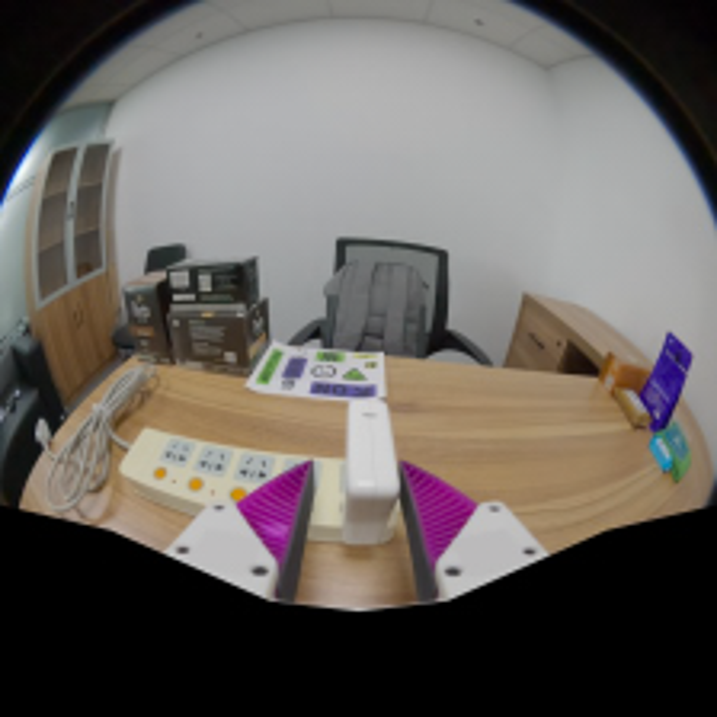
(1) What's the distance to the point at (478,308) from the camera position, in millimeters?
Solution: 1547 millimetres.
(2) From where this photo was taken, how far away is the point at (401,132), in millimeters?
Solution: 1082 millimetres.
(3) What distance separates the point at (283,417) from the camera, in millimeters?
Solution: 327 millimetres.
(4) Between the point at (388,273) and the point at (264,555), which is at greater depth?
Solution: The point at (388,273).
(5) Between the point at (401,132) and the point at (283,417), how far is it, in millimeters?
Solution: 1482 millimetres.
